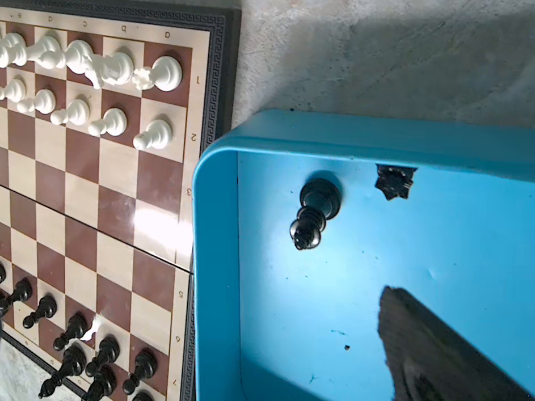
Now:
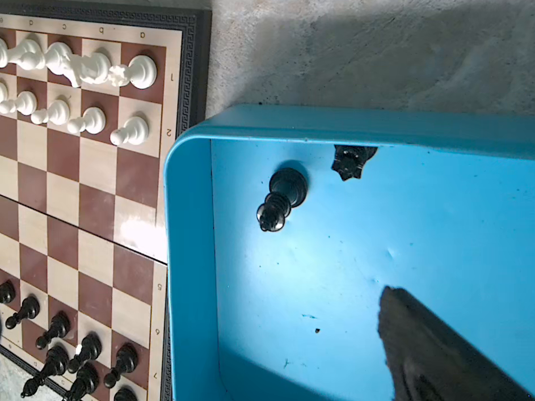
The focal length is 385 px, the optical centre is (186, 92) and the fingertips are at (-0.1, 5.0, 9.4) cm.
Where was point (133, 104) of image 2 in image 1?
[156, 106]
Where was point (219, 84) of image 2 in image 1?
[247, 88]
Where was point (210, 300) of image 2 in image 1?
[234, 310]
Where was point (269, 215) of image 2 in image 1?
[304, 232]
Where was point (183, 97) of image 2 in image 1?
[209, 101]
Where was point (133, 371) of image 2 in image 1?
[151, 376]
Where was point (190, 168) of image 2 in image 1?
[217, 179]
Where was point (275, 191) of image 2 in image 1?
[307, 204]
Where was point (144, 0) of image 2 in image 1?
out of view
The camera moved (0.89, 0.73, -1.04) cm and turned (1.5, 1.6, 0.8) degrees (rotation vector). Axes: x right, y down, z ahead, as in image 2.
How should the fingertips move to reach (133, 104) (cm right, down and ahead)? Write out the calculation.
In image 1: (156, 106)
Lens distortion: small
Without the rotation = (156, 106) rotated by (-1.5, -1.6, -0.8) degrees = (145, 117)
Parallax in y = 117 − 104 = 13 px
Pixels from centre = 117 − 92 = 25 px
Depth = (focal length × move down − pixels from centre × move ahead) ÷ parallax = (385 × 0.73 − 25 × (-1.04)) ÷ 13 = (281.05 − (-26)) ÷ 13 = 307.05 ÷ 13 = 23.6 cm
Right of the camera = (x − centre x) × depth ÷ focal length = (133 − 186) × 23.6 ÷ 385 = -3.2 cm
Down from the camera = (y − centre y) × depth ÷ focal length = (104 − 92) × 23.6 ÷ 385 = 0.7 cm
Offset = (right, down, depth) − fingertips = (-3.2, 0.7, 23.6) − (-0.1, 5.0, 9.4) = (-3.1, -4.3, 14.2) cm
Would closing now pinch that exact spot? no
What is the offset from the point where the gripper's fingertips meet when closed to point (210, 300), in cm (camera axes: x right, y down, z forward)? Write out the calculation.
In image 1: (234, 310)
Lens distortion: small
Without the rotation = (234, 310) rotated by (-1.5, -1.6, -0.8) degrees = (227, 322)
Parallax in y = 322 − 300 = 22 px
Pixels from centre = 322 − 92 = 230 px
Depth = (focal length × move down − pixels from centre × move ahead) ÷ parallax = (385 × 0.73 − 230 × (-1.04)) ÷ 22 = (281.05 − (-239.2)) ÷ 22 = 520.25 ÷ 22 = 23.6 cm
Right of the camera ≈ 1.5 cm
Down from the camera ≈ 12.0 cm
Offset = (right, down, depth) − fingertips = (1.5, 12.0, 23.6) − (-0.1, 5.0, 9.4) = (1.6, 7.0, 14.2) cm
Would closing now pinch that exact spot? no
